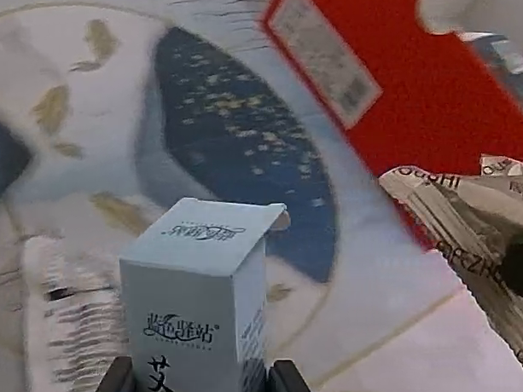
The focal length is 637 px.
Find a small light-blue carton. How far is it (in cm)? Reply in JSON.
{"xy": [201, 344], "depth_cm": 11.8}
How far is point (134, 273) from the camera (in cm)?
11.7
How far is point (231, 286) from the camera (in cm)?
11.1
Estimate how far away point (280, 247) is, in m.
0.311
